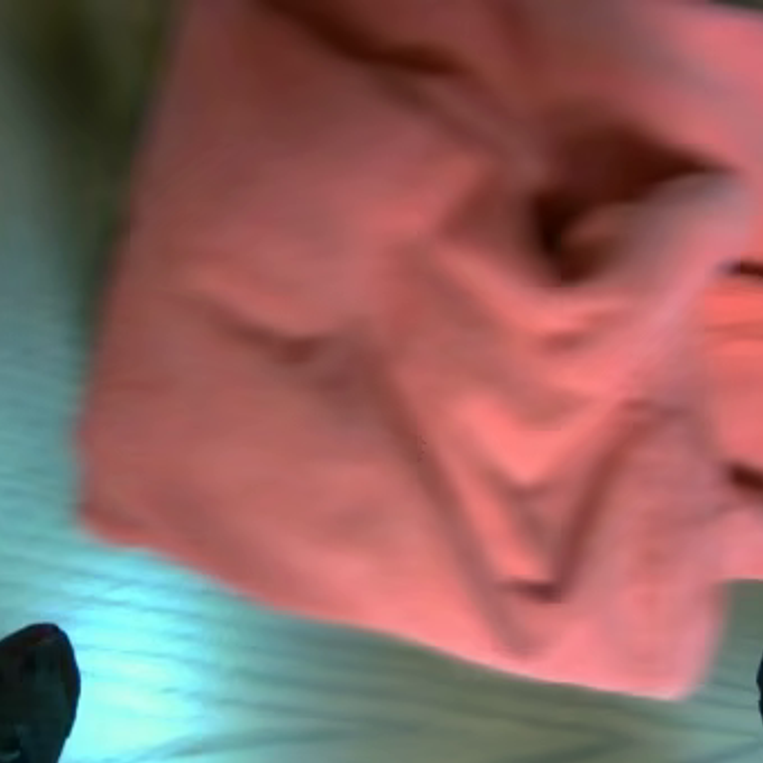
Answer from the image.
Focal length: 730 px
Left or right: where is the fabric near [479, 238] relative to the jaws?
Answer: Right
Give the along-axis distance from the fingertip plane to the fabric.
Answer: About 0.108 m
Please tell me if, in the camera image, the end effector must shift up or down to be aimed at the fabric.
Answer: Up
